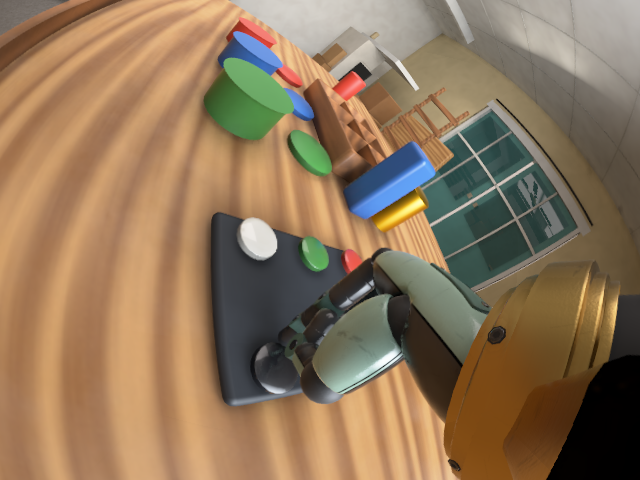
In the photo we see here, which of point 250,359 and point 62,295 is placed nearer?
point 62,295

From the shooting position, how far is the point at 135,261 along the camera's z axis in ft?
0.38

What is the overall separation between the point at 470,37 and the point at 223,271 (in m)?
5.24

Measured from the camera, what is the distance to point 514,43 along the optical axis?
1915mm

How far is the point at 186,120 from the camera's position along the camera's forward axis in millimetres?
196

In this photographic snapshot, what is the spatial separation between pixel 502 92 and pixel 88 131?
4905 millimetres

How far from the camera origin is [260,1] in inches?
118.57

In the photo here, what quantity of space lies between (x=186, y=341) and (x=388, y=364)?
0.11 meters

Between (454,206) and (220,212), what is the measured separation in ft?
12.73

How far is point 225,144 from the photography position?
22.4cm

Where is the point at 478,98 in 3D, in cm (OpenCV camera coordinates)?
(271.6, -242.5, 325.0)

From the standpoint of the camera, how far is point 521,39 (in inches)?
67.07

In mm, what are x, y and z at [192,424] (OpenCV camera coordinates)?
(-67, 97, 96)

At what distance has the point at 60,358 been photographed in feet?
0.20

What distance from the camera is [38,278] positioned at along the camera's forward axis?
0.07m

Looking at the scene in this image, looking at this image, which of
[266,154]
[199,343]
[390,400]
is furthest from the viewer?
[266,154]

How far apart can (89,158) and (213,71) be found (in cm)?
23.8

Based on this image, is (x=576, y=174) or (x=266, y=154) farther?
(x=576, y=174)

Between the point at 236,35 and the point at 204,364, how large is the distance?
0.40 metres

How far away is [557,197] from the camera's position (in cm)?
228.7

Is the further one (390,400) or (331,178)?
(331,178)

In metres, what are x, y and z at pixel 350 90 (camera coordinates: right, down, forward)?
(0.075, -0.366, 0.540)

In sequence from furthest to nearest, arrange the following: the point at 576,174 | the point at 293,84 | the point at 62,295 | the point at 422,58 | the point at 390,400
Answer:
the point at 422,58, the point at 576,174, the point at 293,84, the point at 390,400, the point at 62,295
